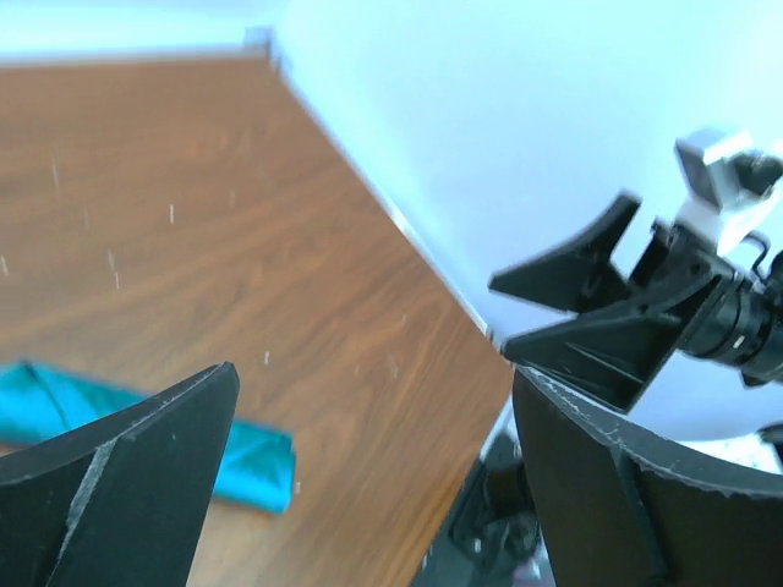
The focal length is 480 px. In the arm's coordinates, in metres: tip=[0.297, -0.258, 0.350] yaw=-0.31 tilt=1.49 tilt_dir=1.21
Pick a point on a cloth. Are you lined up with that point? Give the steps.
Cloth: at (47, 402)
Where the gripper would land if it went straight down: (121, 537)
Offset right in the picture: about -0.085 m
Offset up in the picture: about 0.081 m
Picture right, in the arm's axes = (cos(yaw), sin(yaw)) = (cos(-0.31), sin(-0.31)) = (0.952, -0.305)
Picture up, in the arm's axes = (-sin(yaw), cos(yaw)) = (0.305, 0.952)
Move = offset right * picture right + offset up * picture up = -0.085 * (0.952, -0.305) + 0.081 * (0.305, 0.952) = (-0.056, 0.103) m
New position = tip + move = (0.297, -0.258) + (-0.056, 0.103) = (0.241, -0.155) m
Distance to move = sqrt((-0.056)^2 + 0.103^2) = 0.117 m
Lined up (within 0.02 m)? 0.117 >= 0.02, so no
